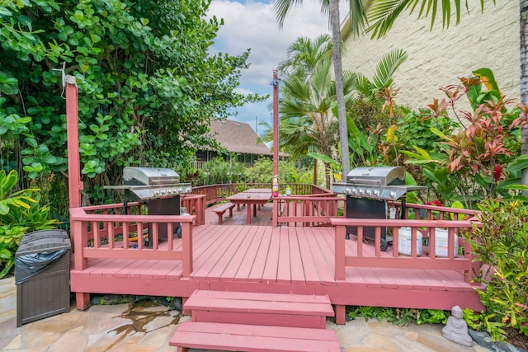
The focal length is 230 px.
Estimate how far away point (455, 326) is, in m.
2.06
